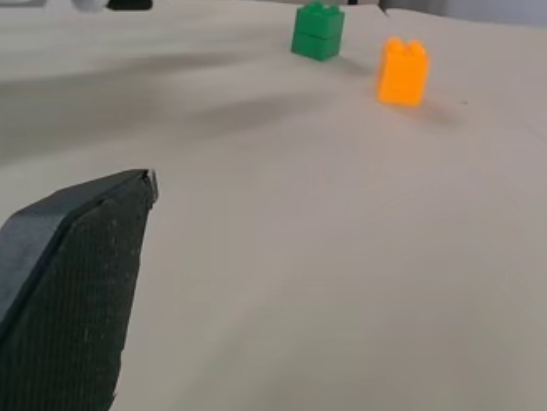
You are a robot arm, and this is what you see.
what is distance of the spot at x=219, y=111 to the camera
[centimeters] No need to be exact. -> The spot at x=219, y=111 sits about 43 centimetres away.
what depth is the spot at x=47, y=285 at
[centimeters] No need to be exact. -> Approximately 7 centimetres.
Estimate the distance that separates the spot at x=272, y=395 and the spot at x=47, y=285. [centimeters] No need to be exact. -> They're about 17 centimetres apart.
If you measured straight from the spot at x=469, y=113 to the spot at x=219, y=111 with a ruler, what would you get in centimeters? No need to be exact. -> The distance is about 20 centimetres.
From the camera's point of view, is the spot at x=272, y=395 or the spot at x=126, y=2 farther away? -> That's the spot at x=126, y=2.
